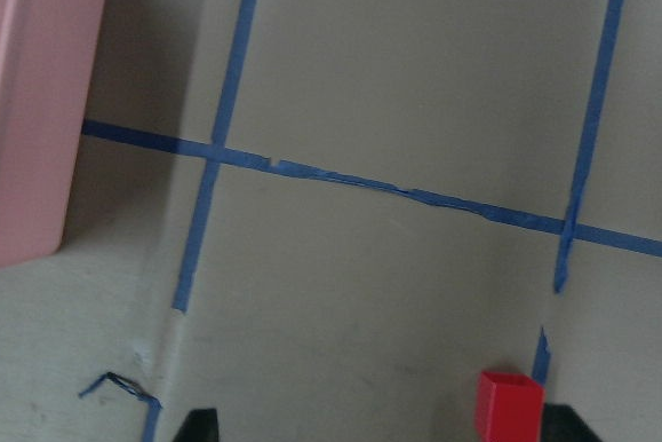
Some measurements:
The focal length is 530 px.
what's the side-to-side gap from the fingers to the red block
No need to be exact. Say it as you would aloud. right four inches
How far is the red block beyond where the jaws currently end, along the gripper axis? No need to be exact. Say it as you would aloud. six inches
